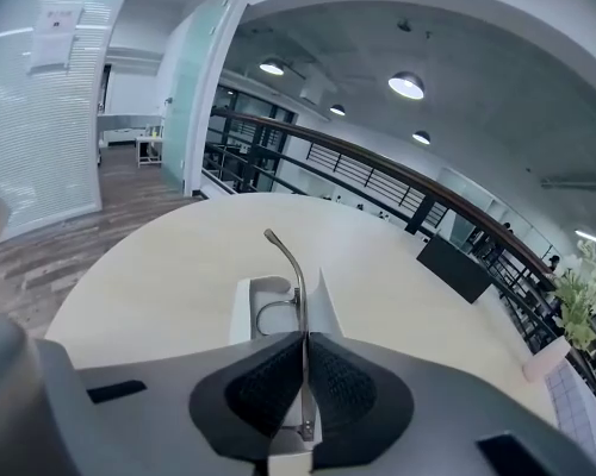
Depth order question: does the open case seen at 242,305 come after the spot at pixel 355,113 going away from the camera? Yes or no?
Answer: No.
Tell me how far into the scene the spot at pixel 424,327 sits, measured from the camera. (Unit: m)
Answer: Approx. 0.22 metres.
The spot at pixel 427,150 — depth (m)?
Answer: Approx. 4.38 metres.
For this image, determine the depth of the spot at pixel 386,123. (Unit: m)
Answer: Approx. 4.74 metres.
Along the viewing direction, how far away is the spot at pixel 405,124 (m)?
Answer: Approx. 4.41 metres.
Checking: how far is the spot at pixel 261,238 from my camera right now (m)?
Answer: Approx. 0.29 metres.
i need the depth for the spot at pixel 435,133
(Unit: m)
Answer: Approx. 3.98 metres.
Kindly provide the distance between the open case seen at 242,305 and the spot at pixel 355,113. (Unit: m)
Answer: Approx. 6.86 metres.
